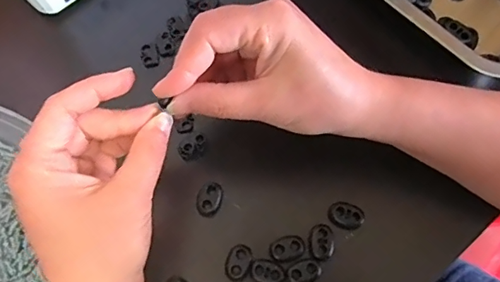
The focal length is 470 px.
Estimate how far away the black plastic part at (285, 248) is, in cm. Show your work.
Endpoints: (269, 248), (305, 248)
True size ≈ 2.3 cm
Apparent size = 305 - 269 = 36 px
Depth = focal length · true size / apparent size = 470 · 2.3 / 36 = 30.0 cm
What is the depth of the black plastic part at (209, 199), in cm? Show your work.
Endpoints: (209, 182), (209, 217)
True size ≈ 2.3 cm
Apparent size = 217 - 182 = 35 px
Depth = focal length · true size / apparent size = 470 · 2.3 / 35 = 30.9 cm
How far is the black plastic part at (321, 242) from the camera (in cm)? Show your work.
Endpoints: (321, 224), (321, 260)
True size ≈ 2.4 cm
Apparent size = 260 - 224 = 36 px
Depth = focal length · true size / apparent size = 470 · 2.4 / 36 = 31.3 cm
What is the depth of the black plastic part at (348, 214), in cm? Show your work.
Endpoints: (327, 216), (364, 216)
True size ≈ 2.4 cm
Apparent size = 364 - 327 = 37 px
Depth = focal length · true size / apparent size = 470 · 2.4 / 37 = 30.5 cm
